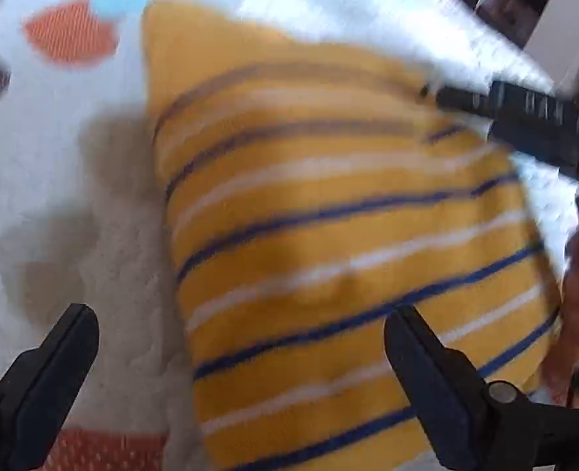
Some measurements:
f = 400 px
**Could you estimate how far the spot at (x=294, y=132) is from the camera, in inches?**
6.2

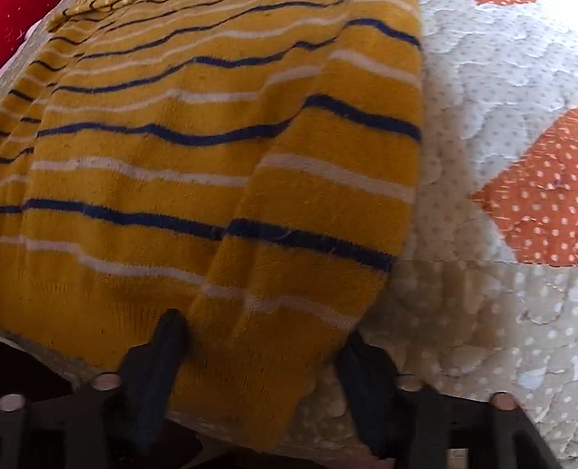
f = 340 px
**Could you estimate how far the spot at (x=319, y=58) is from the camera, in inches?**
4.4

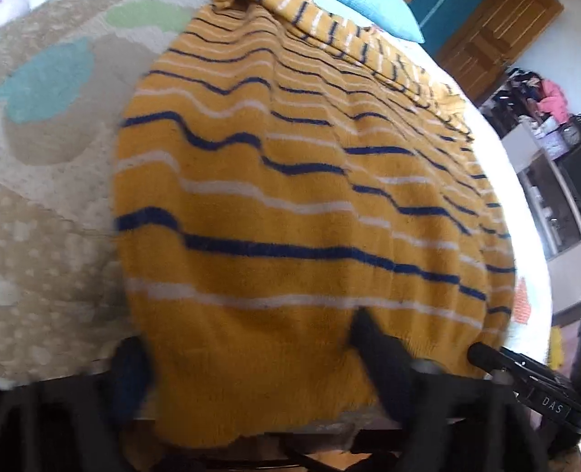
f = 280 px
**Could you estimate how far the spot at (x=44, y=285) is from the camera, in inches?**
2.8

